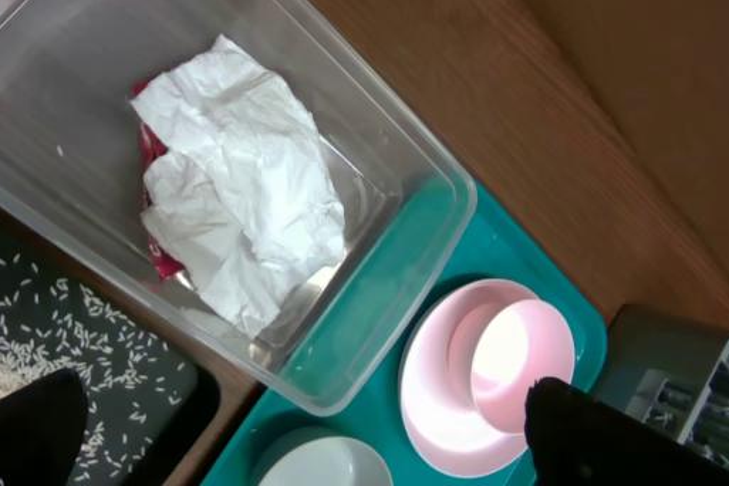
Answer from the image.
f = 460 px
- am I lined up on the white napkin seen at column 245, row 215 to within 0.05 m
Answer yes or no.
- no
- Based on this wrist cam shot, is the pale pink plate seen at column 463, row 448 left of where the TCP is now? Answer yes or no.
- no
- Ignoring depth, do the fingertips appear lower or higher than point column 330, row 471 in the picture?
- higher
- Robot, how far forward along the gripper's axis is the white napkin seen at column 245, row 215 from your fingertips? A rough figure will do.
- 0.21 m
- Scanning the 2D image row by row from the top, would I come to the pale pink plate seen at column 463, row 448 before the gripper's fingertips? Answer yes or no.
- no
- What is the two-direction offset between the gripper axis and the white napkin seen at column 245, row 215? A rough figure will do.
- left by 0.04 m; down by 0.05 m
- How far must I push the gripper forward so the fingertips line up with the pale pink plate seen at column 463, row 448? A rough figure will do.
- 0.24 m
